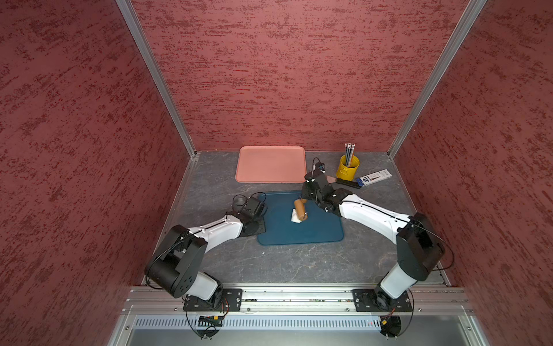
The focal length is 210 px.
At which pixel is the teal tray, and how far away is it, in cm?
(319, 225), 93.4 cm
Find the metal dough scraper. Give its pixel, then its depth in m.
(341, 181), 1.085 m
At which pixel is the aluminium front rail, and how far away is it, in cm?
(434, 301), 77.0 cm
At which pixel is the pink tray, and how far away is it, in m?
(255, 164), 1.181 m
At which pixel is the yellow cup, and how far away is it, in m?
(344, 172), 1.042 m
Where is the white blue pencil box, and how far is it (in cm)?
(365, 180), 109.5 cm
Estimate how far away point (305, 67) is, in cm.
88.1
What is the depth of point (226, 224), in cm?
59.0
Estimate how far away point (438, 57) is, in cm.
86.0
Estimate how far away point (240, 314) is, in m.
0.738
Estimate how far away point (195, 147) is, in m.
1.251
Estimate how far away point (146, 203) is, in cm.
85.7
